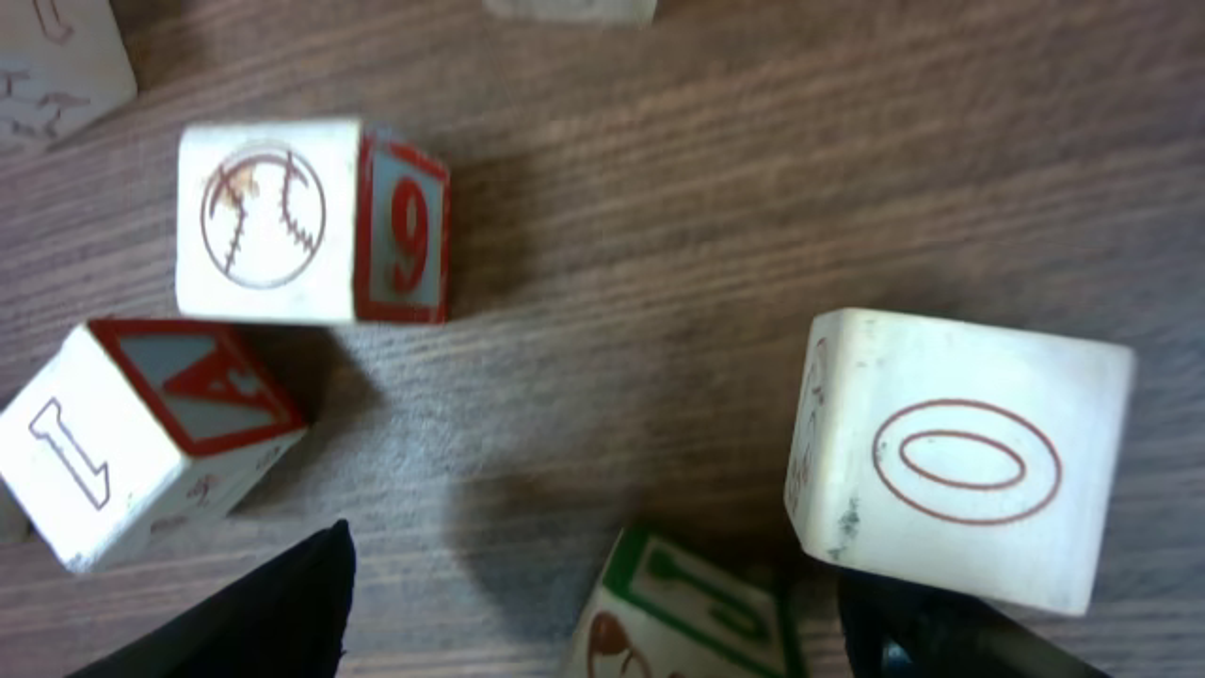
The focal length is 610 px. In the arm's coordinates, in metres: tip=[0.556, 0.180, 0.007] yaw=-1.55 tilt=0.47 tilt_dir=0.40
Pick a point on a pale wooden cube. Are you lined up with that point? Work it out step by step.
Pale wooden cube: at (961, 420)
Spot straight below the gripper: (611, 532)
Error right in the picture ~ 0.047 m
Error up in the picture ~ 0.025 m
Picture right, in the arm's axes = (cos(yaw), sin(yaw)) = (cos(-1.55), sin(-1.55)) = (0.021, -1.000)
Picture up, in the arm's axes = (-sin(yaw), cos(yaw)) = (1.000, 0.021)
Move = error right * picture right + error up * picture up = 0.047 * (0.021, -1.000) + 0.025 * (1.000, 0.021) = (0.026, -0.046) m
Target = tip + move = (0.556, 0.180) + (0.026, -0.046) = (0.582, 0.134) m
Distance to move = sqrt(0.026**2 + (-0.046)**2) = 0.053 m
Lined up (within 0.02 m)? 0.053 >= 0.02, so no
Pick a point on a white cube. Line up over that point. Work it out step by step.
White cube: at (311, 225)
Spot straight below the gripper: (611, 532)
Error right in the picture ~ -0.038 m
Error up in the picture ~ 0.051 m
Picture right, in the arm's axes = (cos(yaw), sin(yaw)) = (cos(-1.55), sin(-1.55)) = (0.021, -1.000)
Picture up, in the arm's axes = (-sin(yaw), cos(yaw)) = (1.000, 0.021)
Move = error right * picture right + error up * picture up = -0.038 * (0.021, -1.000) + 0.051 * (1.000, 0.021) = (0.050, 0.039) m
Target = tip + move = (0.556, 0.180) + (0.050, 0.039) = (0.606, 0.219) m
Distance to move = sqrt(0.050**2 + 0.039**2) = 0.063 m
Already lined up (within 0.02 m)? 0.063 >= 0.02, so no
